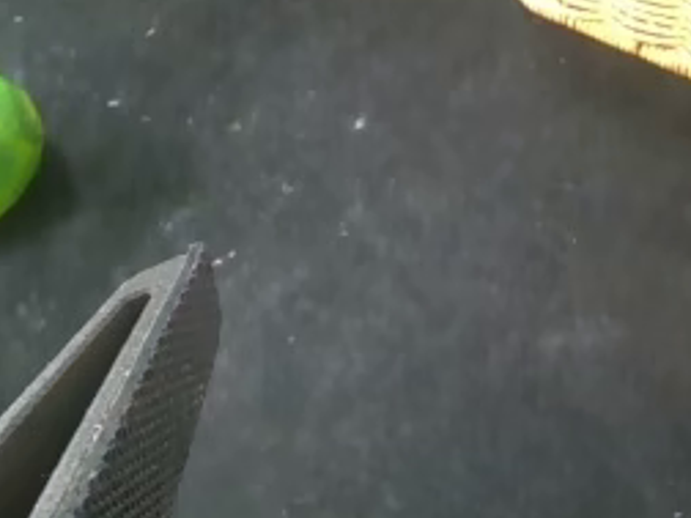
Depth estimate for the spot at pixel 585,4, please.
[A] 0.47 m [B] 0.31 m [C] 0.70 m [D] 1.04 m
B
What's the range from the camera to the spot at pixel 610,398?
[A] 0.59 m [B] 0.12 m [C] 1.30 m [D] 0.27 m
D
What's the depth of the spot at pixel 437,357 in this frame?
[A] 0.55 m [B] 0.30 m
B
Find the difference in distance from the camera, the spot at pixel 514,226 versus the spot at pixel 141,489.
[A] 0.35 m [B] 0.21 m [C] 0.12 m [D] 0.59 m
B
